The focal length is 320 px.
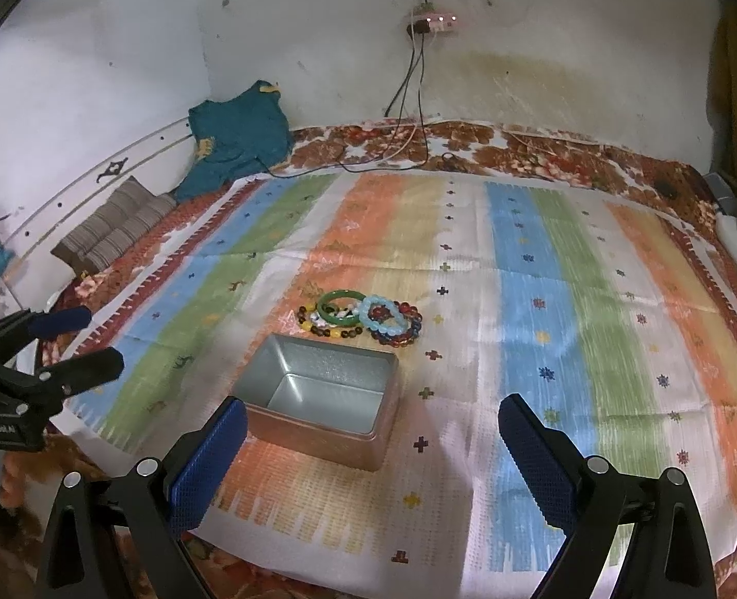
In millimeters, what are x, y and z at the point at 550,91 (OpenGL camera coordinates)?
(601, 711, -766)

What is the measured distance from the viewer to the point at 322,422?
304 mm

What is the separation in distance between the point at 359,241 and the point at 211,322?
28.6cm

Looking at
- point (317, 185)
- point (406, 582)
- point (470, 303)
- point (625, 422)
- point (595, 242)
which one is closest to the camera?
point (406, 582)

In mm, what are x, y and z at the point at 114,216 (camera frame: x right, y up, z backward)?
(-749, 253, -691)

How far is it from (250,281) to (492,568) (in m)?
0.50

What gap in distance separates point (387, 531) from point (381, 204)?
1.952 feet

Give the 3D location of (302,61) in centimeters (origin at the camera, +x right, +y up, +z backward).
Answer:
(-25.9, 91.5, -94.6)

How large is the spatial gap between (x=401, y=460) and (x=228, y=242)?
1.813 feet

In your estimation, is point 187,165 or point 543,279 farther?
point 187,165

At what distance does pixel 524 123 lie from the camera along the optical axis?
0.88m

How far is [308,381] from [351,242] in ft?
0.96

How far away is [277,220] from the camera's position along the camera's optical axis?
2.160ft

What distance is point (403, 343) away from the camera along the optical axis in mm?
375

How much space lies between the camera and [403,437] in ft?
0.93

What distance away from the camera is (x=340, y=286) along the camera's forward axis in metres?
0.47

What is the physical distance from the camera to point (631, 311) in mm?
369

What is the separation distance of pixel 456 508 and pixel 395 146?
95.9cm

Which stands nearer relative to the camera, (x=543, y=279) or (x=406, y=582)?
(x=406, y=582)

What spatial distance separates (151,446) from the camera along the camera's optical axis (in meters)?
0.27

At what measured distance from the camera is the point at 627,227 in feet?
1.80

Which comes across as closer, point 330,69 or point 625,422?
point 625,422

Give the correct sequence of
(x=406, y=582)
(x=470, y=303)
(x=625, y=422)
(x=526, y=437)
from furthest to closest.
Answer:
(x=470, y=303) → (x=625, y=422) → (x=406, y=582) → (x=526, y=437)
